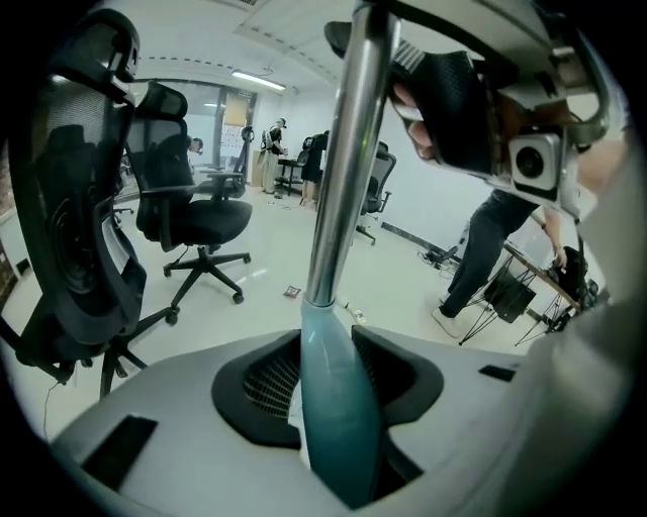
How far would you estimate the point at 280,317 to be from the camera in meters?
0.827

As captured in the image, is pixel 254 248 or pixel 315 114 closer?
pixel 254 248

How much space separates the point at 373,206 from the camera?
1.628m

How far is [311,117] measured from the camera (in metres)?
2.833

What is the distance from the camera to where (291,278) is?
113.4 centimetres

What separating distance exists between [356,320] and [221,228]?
0.896 meters

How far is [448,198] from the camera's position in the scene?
1980 millimetres

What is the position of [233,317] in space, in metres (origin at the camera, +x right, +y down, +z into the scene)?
(-0.525, 0.350, 0.743)

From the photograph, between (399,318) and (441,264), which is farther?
(441,264)

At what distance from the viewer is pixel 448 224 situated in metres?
2.106

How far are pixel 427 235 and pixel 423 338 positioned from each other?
2094mm

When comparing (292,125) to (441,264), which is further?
(292,125)

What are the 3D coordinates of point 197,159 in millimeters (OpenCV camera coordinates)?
(-3054, -2297, 2598)

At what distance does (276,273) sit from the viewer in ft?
3.736

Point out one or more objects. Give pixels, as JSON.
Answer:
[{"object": "teal handle", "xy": [336, 434]}]

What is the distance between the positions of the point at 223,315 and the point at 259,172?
4.067 metres

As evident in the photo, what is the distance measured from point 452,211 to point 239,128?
16.628 feet

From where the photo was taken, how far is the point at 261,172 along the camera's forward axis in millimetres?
3627
